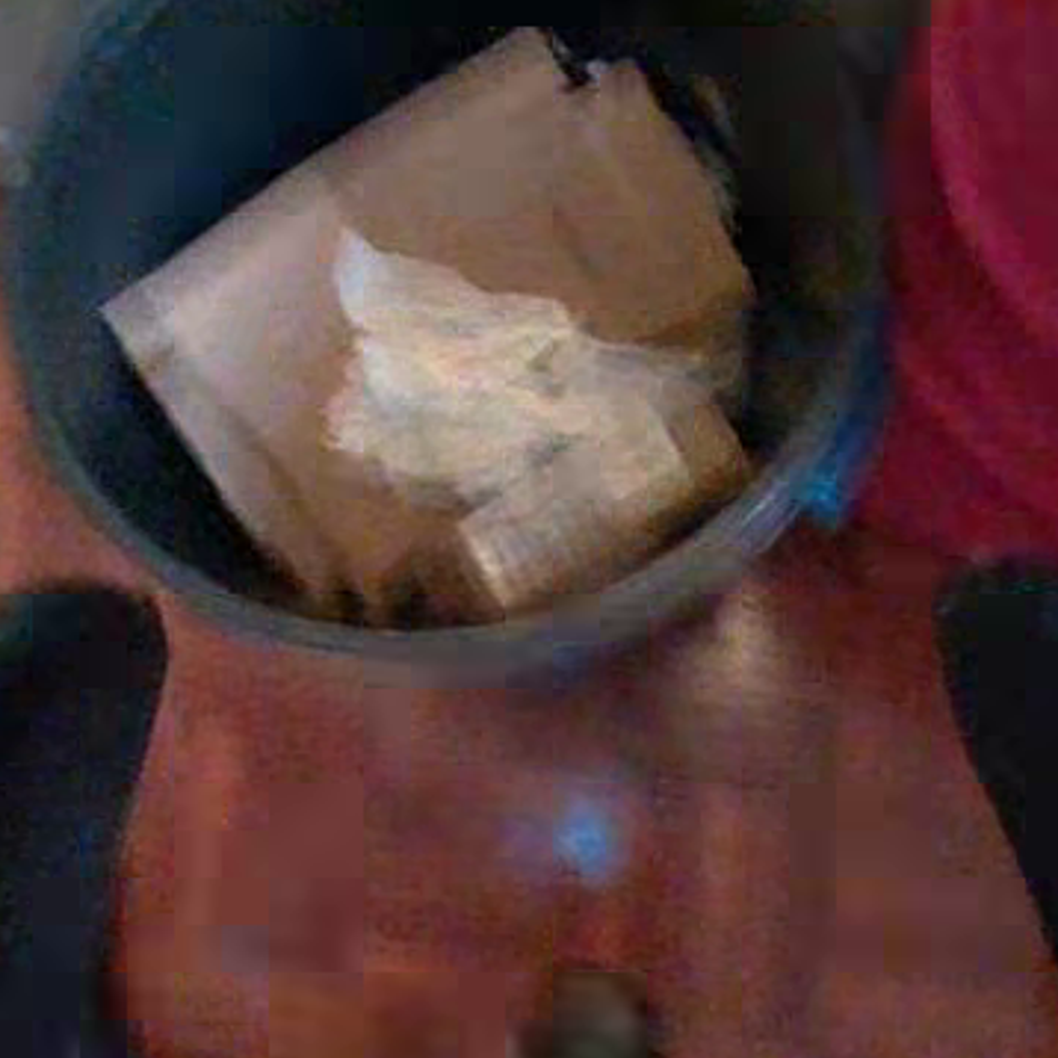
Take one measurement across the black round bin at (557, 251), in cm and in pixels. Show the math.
Physical size ≈ 28.1 cm
Opposite edges: (8, 297), (868, 226)
Size in the image = √((868 − 8)² + (297 − 226)²) = 863 px
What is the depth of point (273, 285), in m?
0.50
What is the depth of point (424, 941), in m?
0.64
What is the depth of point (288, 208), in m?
0.50
